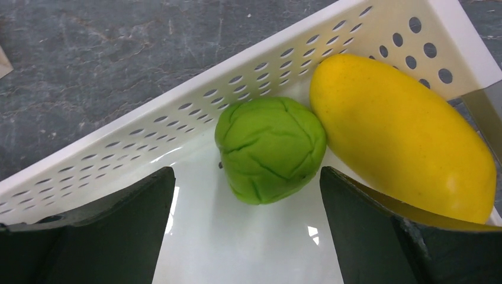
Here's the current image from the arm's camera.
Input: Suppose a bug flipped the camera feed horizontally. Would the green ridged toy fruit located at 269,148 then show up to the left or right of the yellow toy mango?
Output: Right.
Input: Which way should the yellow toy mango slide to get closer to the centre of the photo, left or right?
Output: Left.
